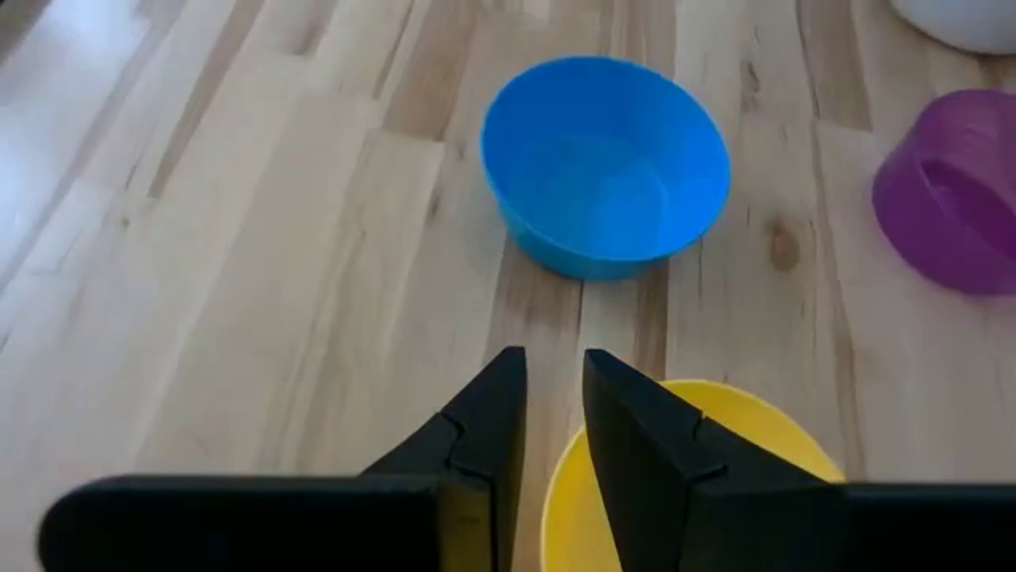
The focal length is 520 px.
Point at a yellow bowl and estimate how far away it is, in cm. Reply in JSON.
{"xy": [577, 541], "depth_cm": 21.5}
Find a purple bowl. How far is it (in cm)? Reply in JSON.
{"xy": [950, 237], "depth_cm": 26.0}
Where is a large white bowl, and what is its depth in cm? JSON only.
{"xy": [972, 24], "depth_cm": 35.2}
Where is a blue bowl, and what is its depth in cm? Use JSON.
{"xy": [605, 153], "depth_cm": 29.7}
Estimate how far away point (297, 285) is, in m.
0.25
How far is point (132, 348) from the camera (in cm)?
22.9
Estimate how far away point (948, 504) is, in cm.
3.5
